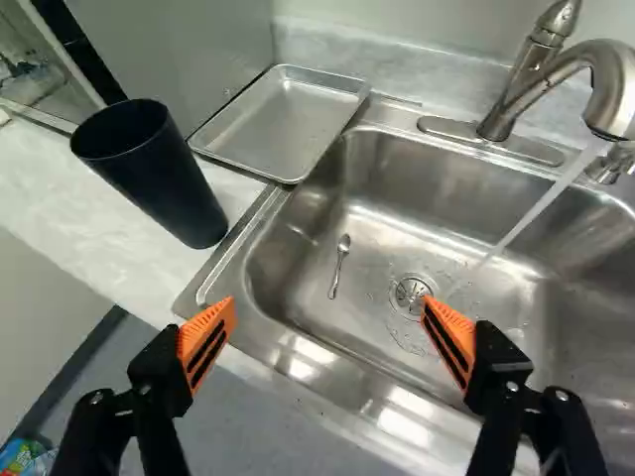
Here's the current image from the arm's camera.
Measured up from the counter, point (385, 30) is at 9.2 centimetres.
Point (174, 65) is 12.5 centimetres above the counter.
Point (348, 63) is 3.6 centimetres above the counter.
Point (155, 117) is 14.9 centimetres above the counter.
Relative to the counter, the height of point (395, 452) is 0.0 centimetres.
